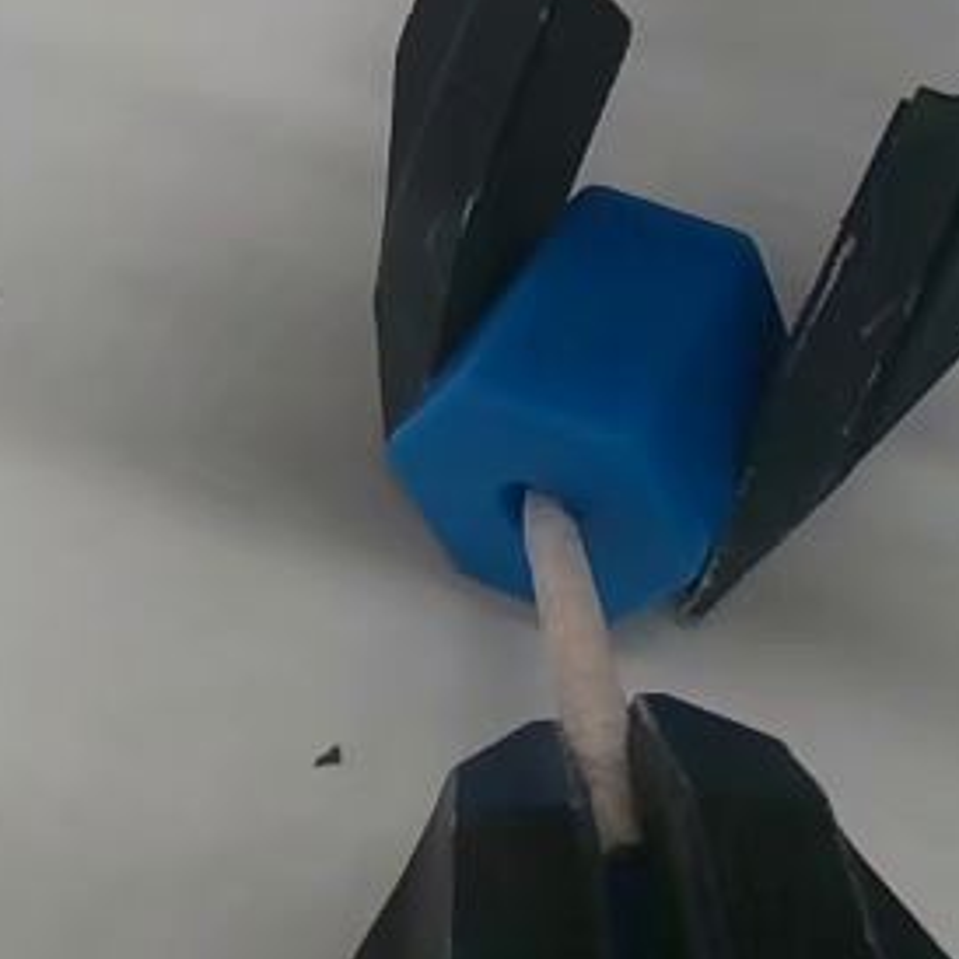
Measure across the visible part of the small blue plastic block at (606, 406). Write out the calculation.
Real size ≈ 2.5 cm
Edge pixels: (461, 358), (740, 451)
Size in the image = √((740 - 461)² + (451 - 358)²) = 294 px
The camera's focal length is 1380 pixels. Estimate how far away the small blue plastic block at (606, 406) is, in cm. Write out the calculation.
Distance = focal length · real size / size in the image = 1380 · 2.5 / 294 = 11.7 cm
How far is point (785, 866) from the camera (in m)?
0.072
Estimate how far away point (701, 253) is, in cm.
12.5
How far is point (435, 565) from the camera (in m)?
0.131
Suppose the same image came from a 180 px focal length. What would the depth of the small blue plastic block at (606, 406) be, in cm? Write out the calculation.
Distance = focal length · real size / size in the image = 180 · 2.5 / 294 = 1.5 cm
